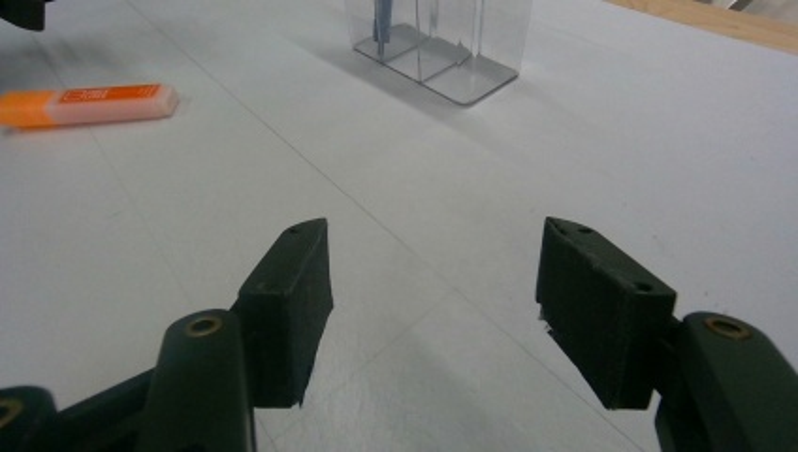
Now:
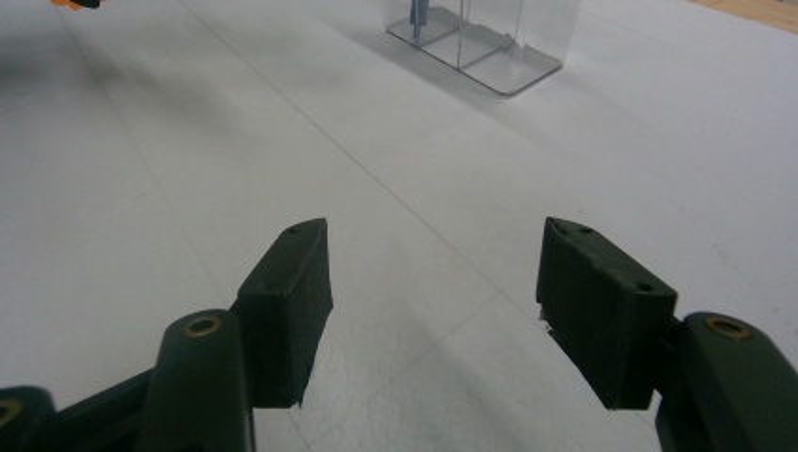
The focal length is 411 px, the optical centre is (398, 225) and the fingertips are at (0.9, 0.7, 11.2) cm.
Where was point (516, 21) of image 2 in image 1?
[471, 34]
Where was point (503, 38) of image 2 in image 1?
[459, 50]
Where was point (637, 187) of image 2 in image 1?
[585, 186]
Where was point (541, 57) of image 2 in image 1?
[496, 67]
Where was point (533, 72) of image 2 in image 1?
[491, 82]
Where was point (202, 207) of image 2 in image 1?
[174, 222]
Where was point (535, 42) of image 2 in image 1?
[490, 52]
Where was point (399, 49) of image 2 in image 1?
[365, 66]
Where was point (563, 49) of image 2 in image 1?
[518, 60]
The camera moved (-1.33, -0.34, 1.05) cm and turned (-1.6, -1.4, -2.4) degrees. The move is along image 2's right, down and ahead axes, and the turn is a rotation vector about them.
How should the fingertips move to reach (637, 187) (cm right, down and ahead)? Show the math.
In image 1: (585, 186)
Lens distortion: small
Corrected for the turn = (585, 186) rotated by (1.6, 1.4, 2.4) degrees = (600, 182)
Shift in x = 600 - 637 = -37 px
Pixels from centre = 600 - 398 = 202 px
Depth = (focal length * move right - pixels from centre * move ahead) / shift = (411 * (-1.33) - 202 * 1.05) / (-37) = (-546.63 - 212.1) / (-37) = -758.73 / (-37) = 20.5 cm
Right of the camera = (x - centre x) * depth / focal length = (637 - 398) * 20.5 / 411 = 11.9 cm
Down from the camera = (y - centre y) * depth / focal length = (187 - 225) * 20.5 / 411 = -1.9 cm
Offset = (right, down, depth) - fingertips = (11.9, -1.9, 20.5) - (0.9, 0.7, 11.2) = (11.0, -2.6, 9.3) cm
Would closing now pinch that exact spot? no
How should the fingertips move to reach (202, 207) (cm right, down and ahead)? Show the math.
In image 1: (174, 222)
Lens distortion: small
Corrected for the turn = (174, 222) rotated by (1.6, 1.4, 2.4) degrees = (187, 202)
Shift in x = 187 - 202 = -15 px
Pixels from centre = 187 - 398 = -211 px
Depth = (focal length * move right - pixels from centre * move ahead) / shift = (411 * (-1.33) - (-211) * 1.05) / (-15) = (-546.63 - (-221.55)) / (-15) = -325.08 / (-15) = 21.7 cm
Right of the camera = (x - centre x) * depth / focal length = (202 - 398) * 21.7 / 411 = -10.3 cm
Down from the camera = (y - centre y) * depth / focal length = (207 - 225) * 21.7 / 411 = -1.0 cm
Offset = (right, down, depth) - fingertips = (-10.3, -1.0, 21.7) - (0.9, 0.7, 11.2) = (-11.2, -1.7, 10.5) cm
Would closing now pinch that exact spot? no
